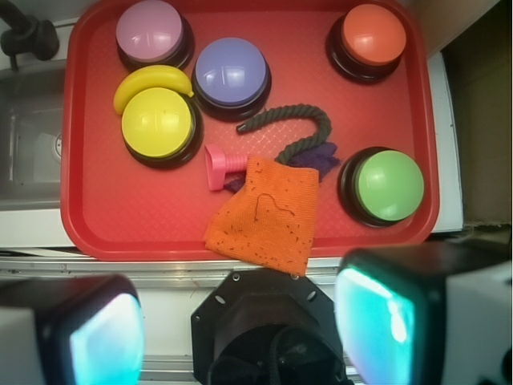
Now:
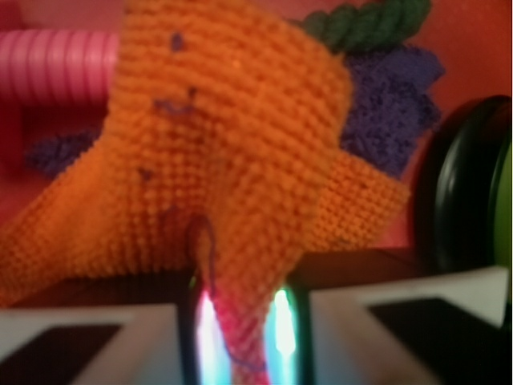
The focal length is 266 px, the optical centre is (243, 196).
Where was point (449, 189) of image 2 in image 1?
[345, 181]
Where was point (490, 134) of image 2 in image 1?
[357, 162]
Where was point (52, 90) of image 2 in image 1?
[238, 167]
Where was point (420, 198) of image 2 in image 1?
[339, 185]
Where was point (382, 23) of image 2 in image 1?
[312, 141]
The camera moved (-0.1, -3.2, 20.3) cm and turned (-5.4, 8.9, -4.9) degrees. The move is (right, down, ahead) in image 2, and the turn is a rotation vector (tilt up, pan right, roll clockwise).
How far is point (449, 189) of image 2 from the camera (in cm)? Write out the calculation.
In image 1: (345, 181)
Lens distortion: too large to triangulate
Depth by eye ≈ 7.9 cm
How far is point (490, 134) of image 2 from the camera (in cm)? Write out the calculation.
In image 1: (357, 162)
Lens distortion: too large to triangulate
Depth by eye ≈ 7.6 cm
